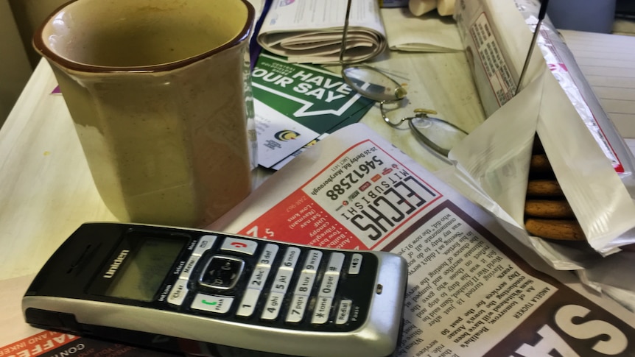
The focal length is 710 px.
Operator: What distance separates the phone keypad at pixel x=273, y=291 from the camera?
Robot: roughly 25.7 centimetres
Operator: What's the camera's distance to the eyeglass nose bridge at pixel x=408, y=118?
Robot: roughly 37.0 centimetres
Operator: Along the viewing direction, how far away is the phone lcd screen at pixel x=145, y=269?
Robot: roughly 26.8 centimetres
